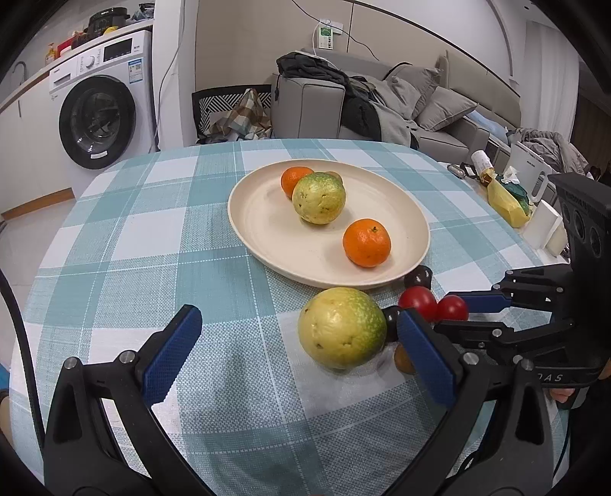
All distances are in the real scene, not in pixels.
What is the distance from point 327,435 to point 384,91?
1355mm

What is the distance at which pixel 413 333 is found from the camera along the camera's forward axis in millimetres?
89

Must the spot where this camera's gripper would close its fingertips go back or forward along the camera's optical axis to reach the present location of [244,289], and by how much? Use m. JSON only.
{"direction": "forward", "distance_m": 0.040}

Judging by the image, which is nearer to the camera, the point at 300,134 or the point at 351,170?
the point at 351,170

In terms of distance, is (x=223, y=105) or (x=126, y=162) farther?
(x=223, y=105)

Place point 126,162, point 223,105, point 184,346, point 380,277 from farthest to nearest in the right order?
point 223,105 → point 126,162 → point 380,277 → point 184,346

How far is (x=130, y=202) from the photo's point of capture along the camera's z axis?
0.240 metres

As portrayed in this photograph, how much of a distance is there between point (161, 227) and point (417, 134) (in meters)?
1.230

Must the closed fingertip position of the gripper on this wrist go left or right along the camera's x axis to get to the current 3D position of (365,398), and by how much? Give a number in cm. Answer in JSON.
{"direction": "right", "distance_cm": 4.1}

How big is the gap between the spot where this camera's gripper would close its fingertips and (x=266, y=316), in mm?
39

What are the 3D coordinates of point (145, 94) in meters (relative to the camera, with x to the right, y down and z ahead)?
(-0.669, -0.632, 0.717)

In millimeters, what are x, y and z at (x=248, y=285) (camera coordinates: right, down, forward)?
(-38, 35, 175)

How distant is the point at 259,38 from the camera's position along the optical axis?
106.1 centimetres

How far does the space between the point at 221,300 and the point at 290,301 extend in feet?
0.166

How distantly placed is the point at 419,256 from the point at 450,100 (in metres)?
1.505

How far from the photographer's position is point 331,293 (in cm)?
12.3

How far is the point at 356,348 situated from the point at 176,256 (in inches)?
6.43

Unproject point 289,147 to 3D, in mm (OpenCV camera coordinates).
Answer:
(-16, -160, 389)

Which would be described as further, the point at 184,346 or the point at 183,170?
the point at 183,170

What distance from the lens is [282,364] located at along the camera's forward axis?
131 mm

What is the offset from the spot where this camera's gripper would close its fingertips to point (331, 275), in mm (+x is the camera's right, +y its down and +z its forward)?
(26, -6, 53)

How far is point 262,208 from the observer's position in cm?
23.8

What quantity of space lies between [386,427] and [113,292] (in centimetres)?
22.5

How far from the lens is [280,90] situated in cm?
105.8

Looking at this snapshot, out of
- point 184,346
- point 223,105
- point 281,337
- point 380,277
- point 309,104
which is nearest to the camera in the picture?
point 184,346

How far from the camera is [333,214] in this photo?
0.678 feet

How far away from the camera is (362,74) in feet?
4.199
